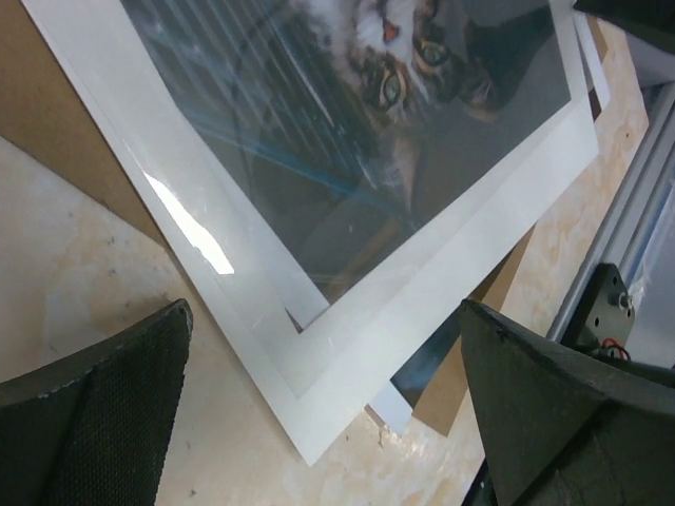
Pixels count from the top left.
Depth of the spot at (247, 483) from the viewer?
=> 0.174m
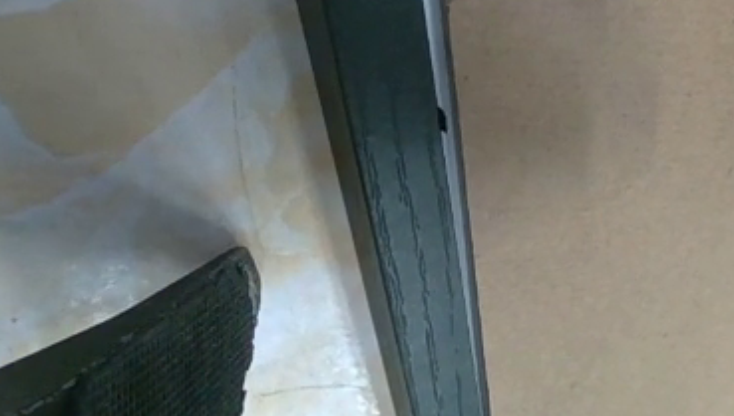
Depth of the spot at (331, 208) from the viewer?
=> 0.159m
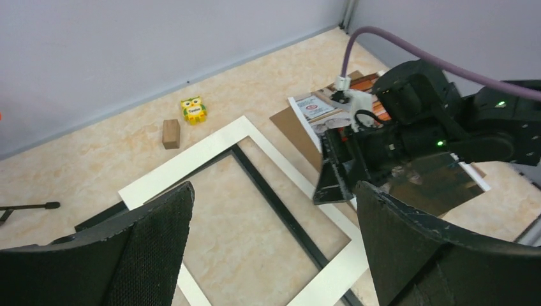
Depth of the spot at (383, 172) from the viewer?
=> 0.397m
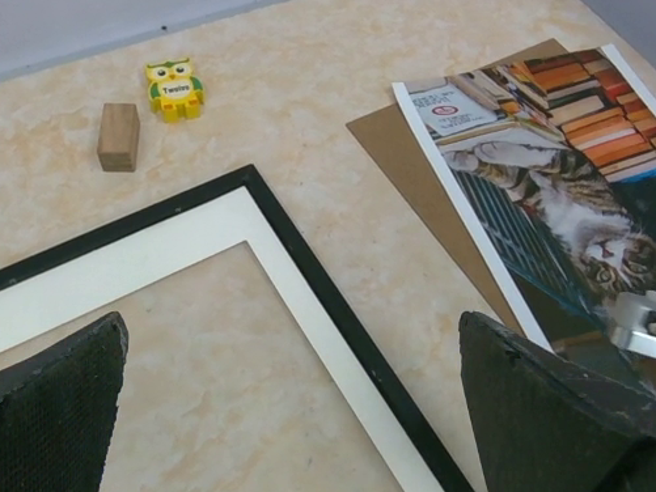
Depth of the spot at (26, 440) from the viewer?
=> 0.089m
